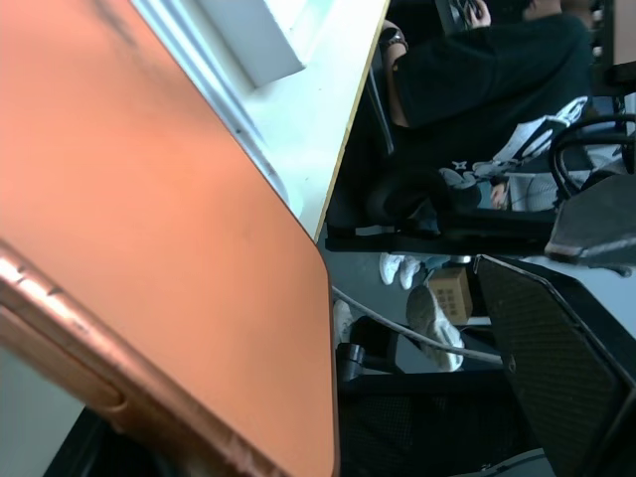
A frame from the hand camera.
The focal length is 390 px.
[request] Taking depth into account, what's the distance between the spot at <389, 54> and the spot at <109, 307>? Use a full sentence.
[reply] The distance from the spot at <389, 54> to the spot at <109, 307> is 893 mm.
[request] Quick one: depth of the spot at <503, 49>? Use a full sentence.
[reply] The spot at <503, 49> lies at roughly 746 mm from the camera.
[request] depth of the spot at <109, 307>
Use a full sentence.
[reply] Measured from the camera, the spot at <109, 307> is 70 mm away.
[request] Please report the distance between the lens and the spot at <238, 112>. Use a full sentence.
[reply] Relative to the camera, the spot at <238, 112> sits at a depth of 164 mm.
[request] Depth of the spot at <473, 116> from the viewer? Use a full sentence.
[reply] Relative to the camera, the spot at <473, 116> sits at a depth of 801 mm.
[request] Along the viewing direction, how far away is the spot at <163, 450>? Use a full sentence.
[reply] The photo places the spot at <163, 450> at a depth of 62 mm.
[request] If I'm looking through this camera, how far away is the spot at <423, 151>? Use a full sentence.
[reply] The distance from the camera to the spot at <423, 151> comes out to 849 mm.
